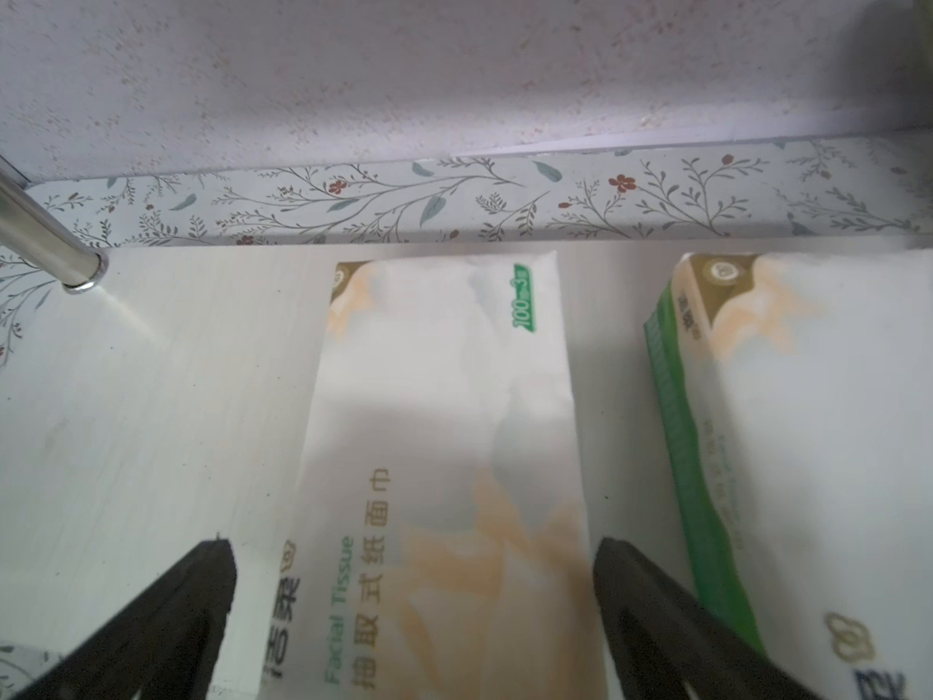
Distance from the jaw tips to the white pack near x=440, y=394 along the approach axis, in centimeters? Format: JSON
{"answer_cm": 4.3}
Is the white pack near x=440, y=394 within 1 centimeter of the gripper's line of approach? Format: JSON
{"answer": false}
